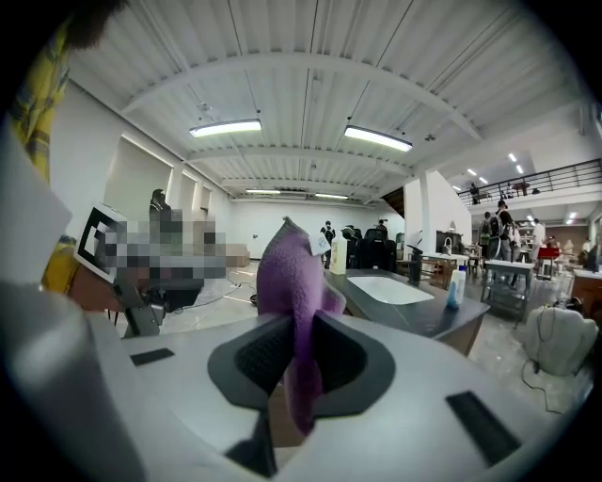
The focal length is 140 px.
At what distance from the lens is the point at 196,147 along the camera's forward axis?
2.383 metres

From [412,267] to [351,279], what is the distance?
0.348 metres

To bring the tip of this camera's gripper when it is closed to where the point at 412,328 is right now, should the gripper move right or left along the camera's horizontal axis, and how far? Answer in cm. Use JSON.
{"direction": "right", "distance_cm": 27.7}

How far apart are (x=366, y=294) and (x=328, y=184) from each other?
463.1 cm

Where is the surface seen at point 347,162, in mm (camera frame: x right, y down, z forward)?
(959, -1771, 2903)

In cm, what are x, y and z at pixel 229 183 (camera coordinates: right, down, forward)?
(-257.1, -198.2, 435.3)

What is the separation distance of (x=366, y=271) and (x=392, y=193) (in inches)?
187.34

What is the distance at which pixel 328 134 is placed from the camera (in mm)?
2246

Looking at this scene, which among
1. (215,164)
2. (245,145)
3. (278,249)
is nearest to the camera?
(278,249)

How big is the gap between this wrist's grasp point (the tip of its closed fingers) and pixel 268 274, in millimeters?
34

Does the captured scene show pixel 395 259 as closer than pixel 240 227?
Yes

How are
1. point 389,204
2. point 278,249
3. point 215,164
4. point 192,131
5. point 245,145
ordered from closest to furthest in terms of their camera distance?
point 278,249
point 192,131
point 245,145
point 215,164
point 389,204

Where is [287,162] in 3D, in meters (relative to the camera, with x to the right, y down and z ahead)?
(-0.455, -2.027, 3.386)

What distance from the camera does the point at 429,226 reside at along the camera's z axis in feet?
8.232

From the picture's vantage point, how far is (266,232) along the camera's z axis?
5374 mm

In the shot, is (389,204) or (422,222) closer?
(422,222)

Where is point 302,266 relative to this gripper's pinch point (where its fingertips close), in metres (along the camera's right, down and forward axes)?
(0.005, -0.033, 0.000)

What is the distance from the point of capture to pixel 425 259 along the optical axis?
2438 millimetres

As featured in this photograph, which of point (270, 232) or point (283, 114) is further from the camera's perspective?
point (270, 232)

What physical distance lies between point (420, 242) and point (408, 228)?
1.688 feet

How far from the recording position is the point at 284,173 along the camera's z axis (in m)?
4.032

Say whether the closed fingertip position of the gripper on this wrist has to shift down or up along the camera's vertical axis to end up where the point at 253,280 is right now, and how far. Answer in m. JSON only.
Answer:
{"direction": "down", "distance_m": 0.857}

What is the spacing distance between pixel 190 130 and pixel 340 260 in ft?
9.237

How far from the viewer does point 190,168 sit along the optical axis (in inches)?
115.78

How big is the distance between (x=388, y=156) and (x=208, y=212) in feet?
18.391

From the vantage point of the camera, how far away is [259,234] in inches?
211.34

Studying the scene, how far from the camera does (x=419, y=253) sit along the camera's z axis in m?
0.638
